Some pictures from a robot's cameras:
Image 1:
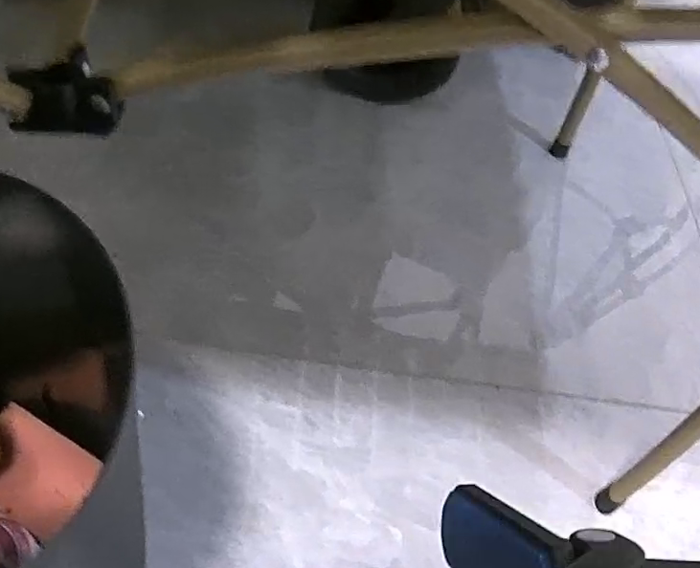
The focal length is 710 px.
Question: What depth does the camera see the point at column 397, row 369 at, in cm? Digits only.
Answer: 60.9

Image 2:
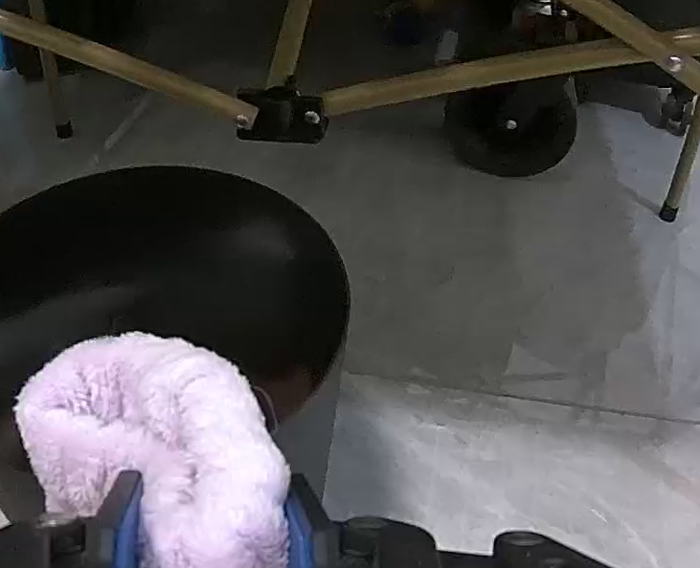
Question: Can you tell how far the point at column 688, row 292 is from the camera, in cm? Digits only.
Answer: 78.2

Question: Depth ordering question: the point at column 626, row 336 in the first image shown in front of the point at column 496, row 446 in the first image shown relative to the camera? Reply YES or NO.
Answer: NO

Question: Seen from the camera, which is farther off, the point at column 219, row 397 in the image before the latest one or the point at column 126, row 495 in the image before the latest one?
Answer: point at column 219, row 397 in the image before the latest one

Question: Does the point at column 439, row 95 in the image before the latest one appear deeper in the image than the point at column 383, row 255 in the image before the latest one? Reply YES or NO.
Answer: YES

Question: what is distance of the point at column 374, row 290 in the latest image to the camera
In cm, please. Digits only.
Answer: 74.9

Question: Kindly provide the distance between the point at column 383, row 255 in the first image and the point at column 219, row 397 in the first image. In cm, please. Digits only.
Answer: 21.7

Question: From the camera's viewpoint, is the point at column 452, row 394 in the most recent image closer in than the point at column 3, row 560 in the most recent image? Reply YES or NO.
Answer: NO

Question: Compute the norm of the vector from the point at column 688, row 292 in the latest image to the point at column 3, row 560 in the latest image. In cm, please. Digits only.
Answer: 83.8

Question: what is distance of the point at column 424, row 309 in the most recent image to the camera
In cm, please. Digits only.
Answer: 73.5

